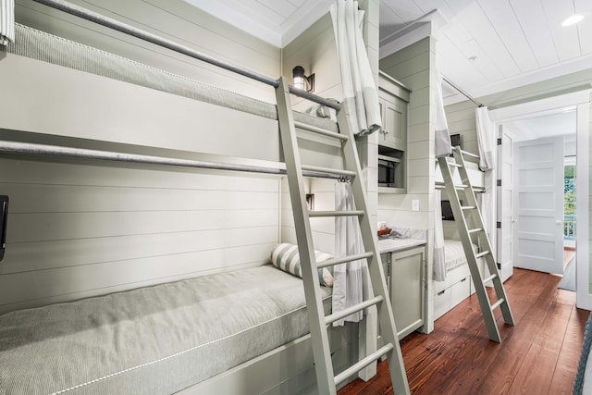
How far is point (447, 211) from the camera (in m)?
3.564
